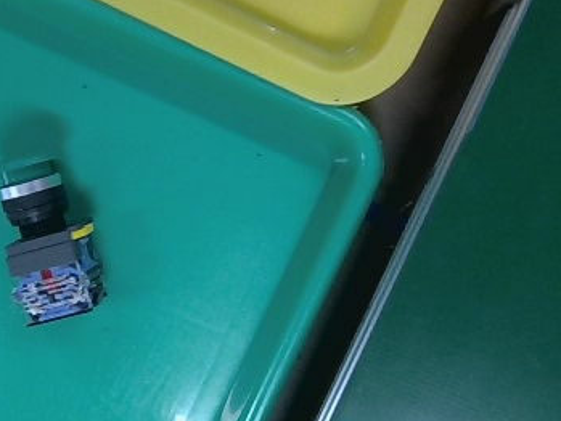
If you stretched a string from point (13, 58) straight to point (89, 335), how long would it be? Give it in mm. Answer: About 140 mm, straight-line.
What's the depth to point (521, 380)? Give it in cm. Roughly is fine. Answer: 30 cm, roughly.
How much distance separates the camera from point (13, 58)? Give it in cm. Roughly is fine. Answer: That's 36 cm.
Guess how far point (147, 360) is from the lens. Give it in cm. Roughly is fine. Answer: Depth: 37 cm.
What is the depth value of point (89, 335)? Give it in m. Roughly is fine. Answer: Point (89, 335) sits about 0.37 m away.
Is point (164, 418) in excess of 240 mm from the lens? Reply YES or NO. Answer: YES
